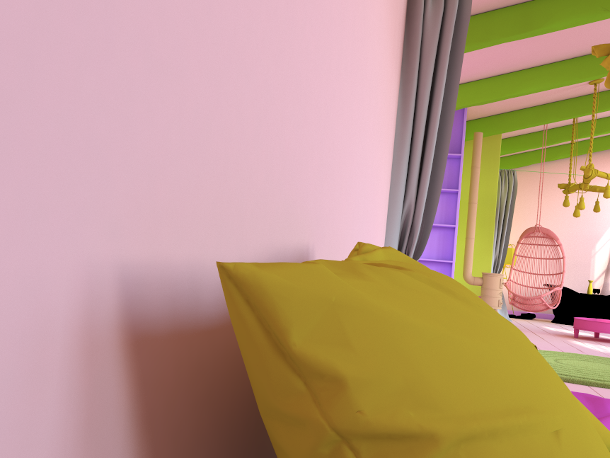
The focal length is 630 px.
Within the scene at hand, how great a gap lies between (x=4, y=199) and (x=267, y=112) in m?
0.72

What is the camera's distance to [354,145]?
7.44ft

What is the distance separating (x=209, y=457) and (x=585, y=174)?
27.4ft

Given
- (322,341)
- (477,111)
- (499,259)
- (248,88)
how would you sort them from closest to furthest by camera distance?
(322,341) → (248,88) → (477,111) → (499,259)

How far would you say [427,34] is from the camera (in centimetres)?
391

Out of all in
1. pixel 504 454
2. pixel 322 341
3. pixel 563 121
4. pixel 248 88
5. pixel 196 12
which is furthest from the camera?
pixel 563 121

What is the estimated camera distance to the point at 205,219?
2.94ft

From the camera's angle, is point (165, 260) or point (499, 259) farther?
point (499, 259)

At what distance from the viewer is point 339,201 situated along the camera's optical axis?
6.64 ft

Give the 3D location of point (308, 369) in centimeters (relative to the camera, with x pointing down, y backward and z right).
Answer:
(14, -62, 0)

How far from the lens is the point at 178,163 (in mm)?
793

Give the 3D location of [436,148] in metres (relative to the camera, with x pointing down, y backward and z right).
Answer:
(-0.50, -3.94, 0.82)

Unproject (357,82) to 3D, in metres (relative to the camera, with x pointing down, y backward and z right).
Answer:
(-0.51, -2.22, 0.19)

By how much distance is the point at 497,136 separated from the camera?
10338mm

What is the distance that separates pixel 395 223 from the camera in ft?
12.4

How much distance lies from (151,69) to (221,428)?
0.61 meters

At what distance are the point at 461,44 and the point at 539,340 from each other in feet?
17.7

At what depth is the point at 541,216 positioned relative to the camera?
43.3 ft

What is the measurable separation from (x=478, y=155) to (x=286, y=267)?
8764mm

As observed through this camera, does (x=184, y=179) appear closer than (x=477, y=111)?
Yes

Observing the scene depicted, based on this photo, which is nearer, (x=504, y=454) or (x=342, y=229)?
(x=504, y=454)

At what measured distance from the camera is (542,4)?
546cm

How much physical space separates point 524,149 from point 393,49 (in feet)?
28.2
